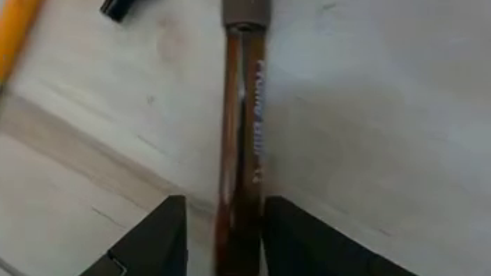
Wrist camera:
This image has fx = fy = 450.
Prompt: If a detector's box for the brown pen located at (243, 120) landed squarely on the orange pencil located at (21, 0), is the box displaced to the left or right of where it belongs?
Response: left

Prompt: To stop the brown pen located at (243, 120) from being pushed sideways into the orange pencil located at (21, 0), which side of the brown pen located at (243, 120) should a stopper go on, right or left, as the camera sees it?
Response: left

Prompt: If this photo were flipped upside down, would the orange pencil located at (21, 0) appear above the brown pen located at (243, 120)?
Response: no

